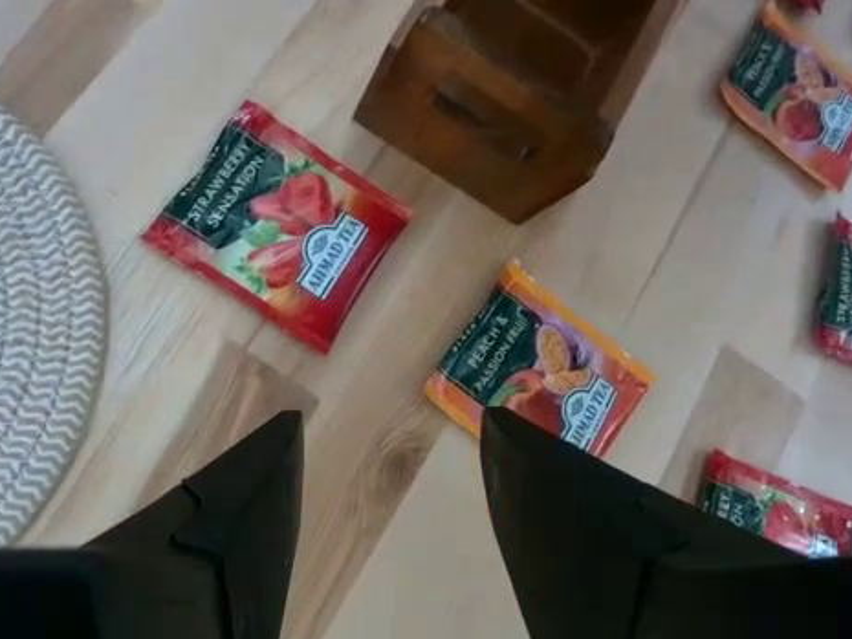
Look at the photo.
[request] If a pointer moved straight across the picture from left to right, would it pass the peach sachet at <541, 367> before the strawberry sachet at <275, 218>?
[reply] No.
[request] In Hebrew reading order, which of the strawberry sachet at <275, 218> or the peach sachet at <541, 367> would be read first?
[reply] The peach sachet.
